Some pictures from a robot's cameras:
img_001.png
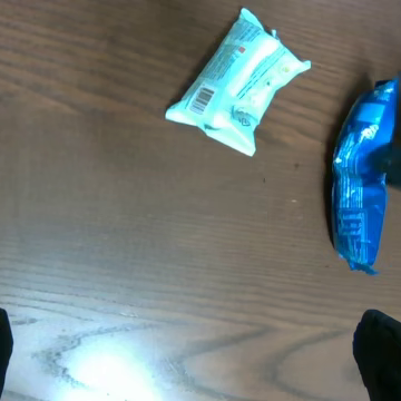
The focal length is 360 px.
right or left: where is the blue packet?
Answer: right
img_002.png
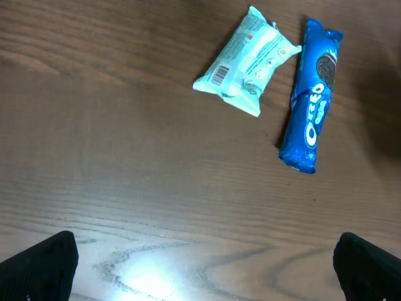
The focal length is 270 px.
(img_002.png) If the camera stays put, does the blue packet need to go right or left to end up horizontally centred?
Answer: left
